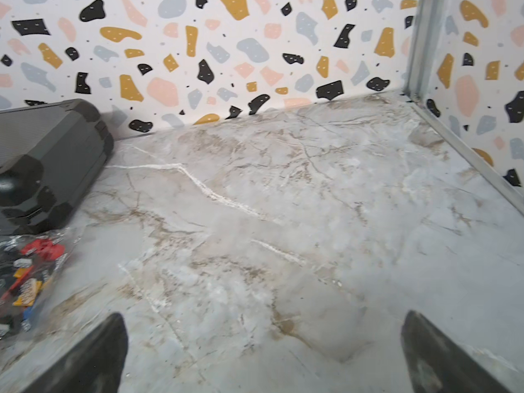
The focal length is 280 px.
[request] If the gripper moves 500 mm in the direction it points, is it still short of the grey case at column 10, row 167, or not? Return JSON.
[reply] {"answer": false}
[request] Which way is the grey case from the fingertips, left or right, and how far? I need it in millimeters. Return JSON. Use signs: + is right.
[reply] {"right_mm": -294}
